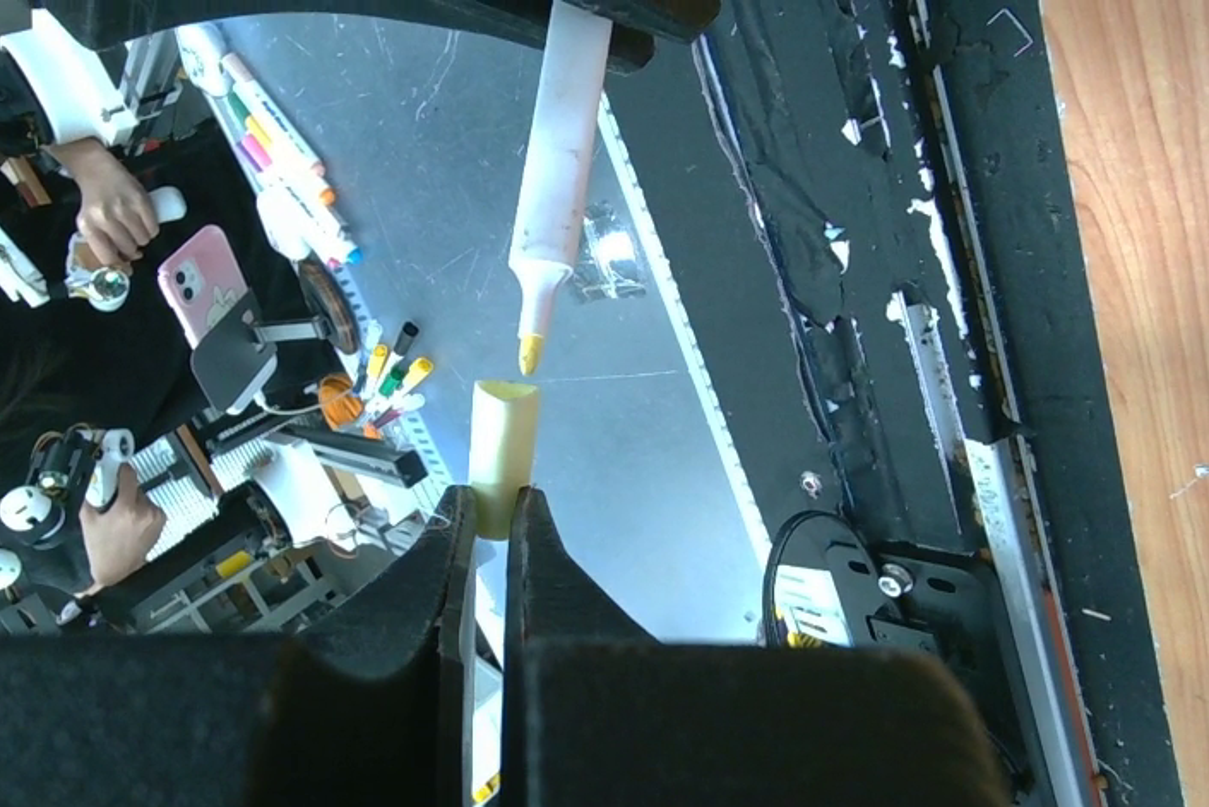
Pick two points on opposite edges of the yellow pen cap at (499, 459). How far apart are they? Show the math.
Actual size ≈ 1.2 cm
Edges: (470, 458), (533, 462)
Size in the image = √((533 − 470)² + (462 − 458)²) = 63 px
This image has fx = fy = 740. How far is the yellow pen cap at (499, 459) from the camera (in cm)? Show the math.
Depth = focal length × actual size / size in the image = 740 × 1.2 / 63 = 14.1 cm
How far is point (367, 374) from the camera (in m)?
0.648
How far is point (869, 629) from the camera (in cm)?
33.5
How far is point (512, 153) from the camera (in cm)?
36.6
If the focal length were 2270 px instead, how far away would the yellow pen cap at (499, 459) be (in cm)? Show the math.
Depth = focal length × actual size / size in the image = 2270 × 1.2 / 63 = 43.2 cm
